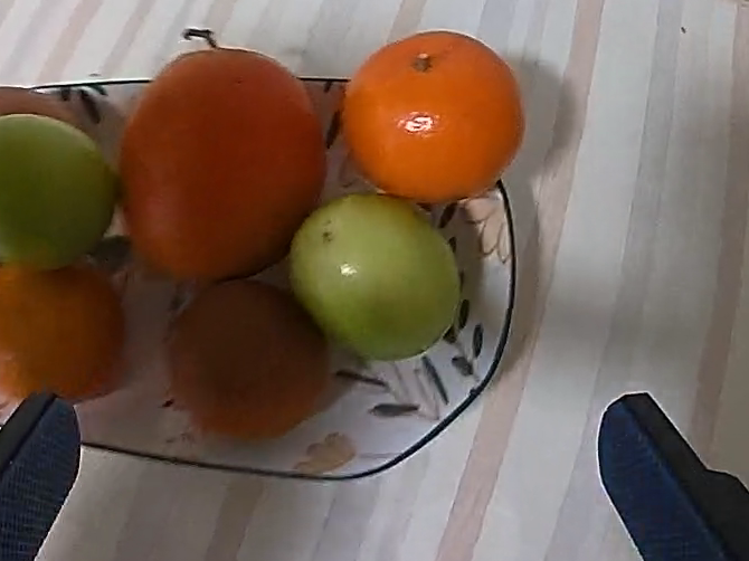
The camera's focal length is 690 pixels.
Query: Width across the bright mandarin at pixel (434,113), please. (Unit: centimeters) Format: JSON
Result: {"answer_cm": 6.1}
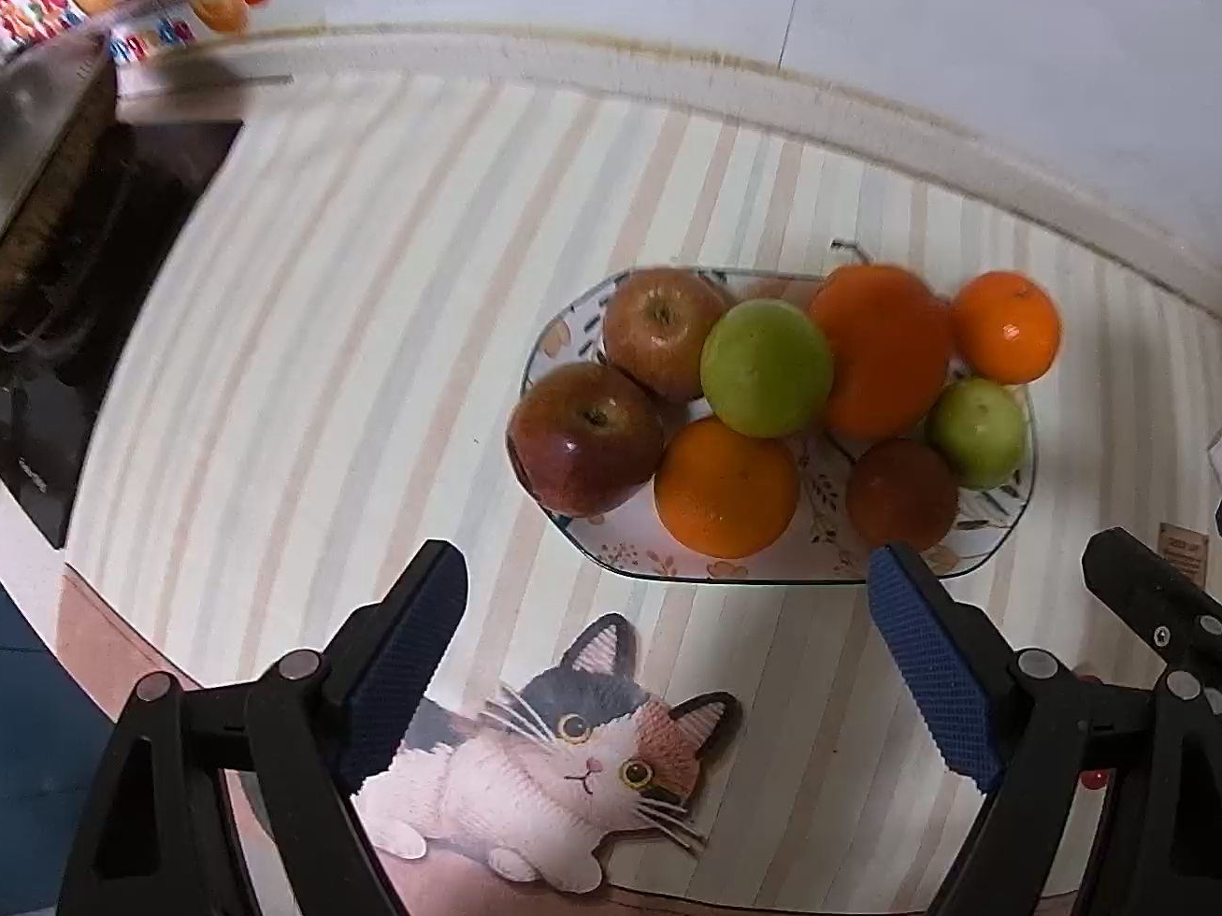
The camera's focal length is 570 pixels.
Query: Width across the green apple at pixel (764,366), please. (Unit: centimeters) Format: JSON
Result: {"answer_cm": 5.4}
